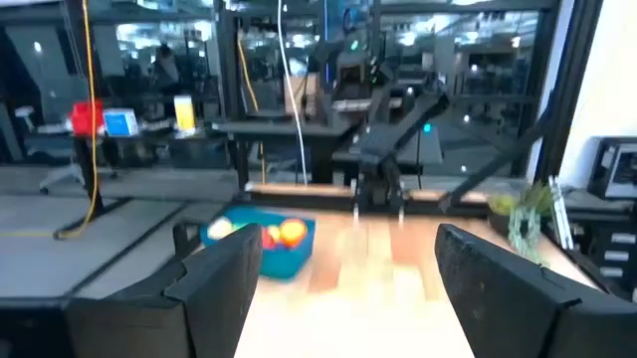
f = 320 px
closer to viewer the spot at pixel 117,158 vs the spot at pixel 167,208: the spot at pixel 167,208
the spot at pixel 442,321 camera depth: 1.5 ft
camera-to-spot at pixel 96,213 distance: 8.4 ft
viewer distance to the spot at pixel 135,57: 10.6 ft
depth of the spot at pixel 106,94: 10.9 ft
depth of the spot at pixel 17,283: 5.7 ft
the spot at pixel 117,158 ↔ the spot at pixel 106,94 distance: 2.4 ft
